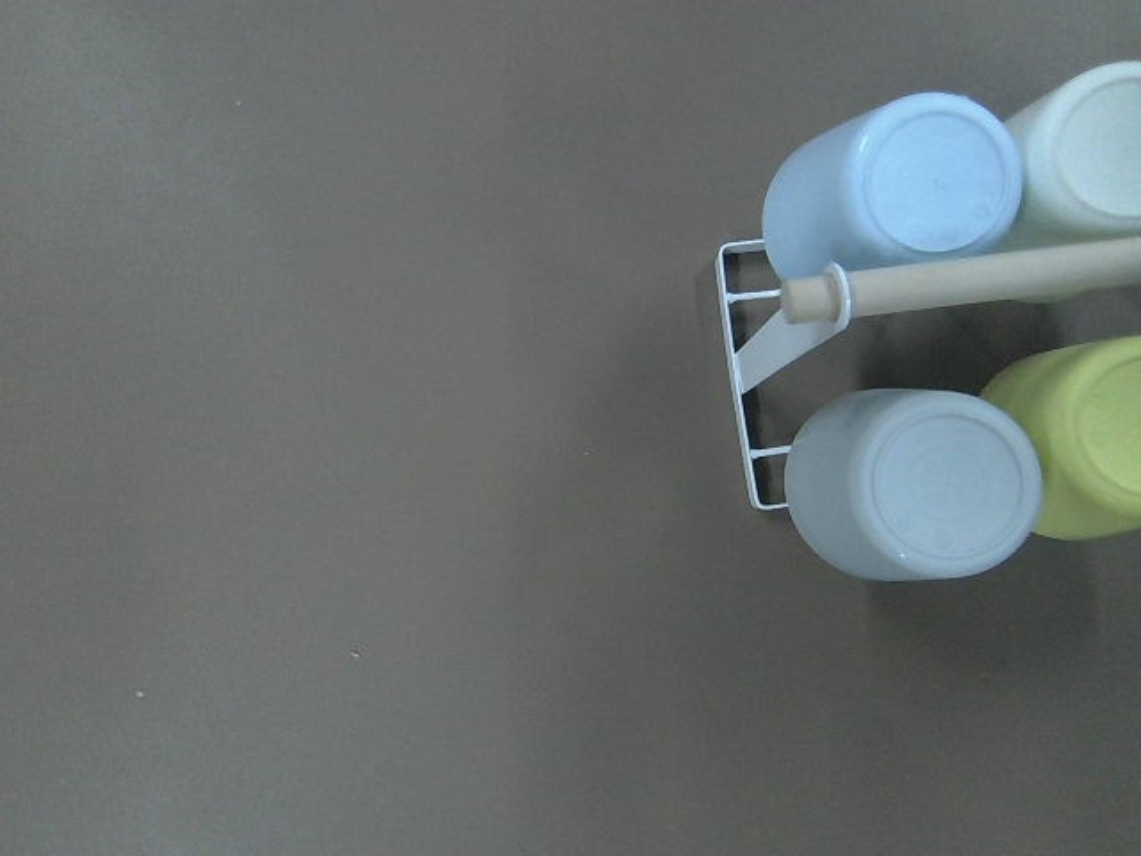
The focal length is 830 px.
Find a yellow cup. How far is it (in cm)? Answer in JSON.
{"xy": [1072, 396], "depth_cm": 28.0}
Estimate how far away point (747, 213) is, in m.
0.41
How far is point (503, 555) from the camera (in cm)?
40.4
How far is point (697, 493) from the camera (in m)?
0.40
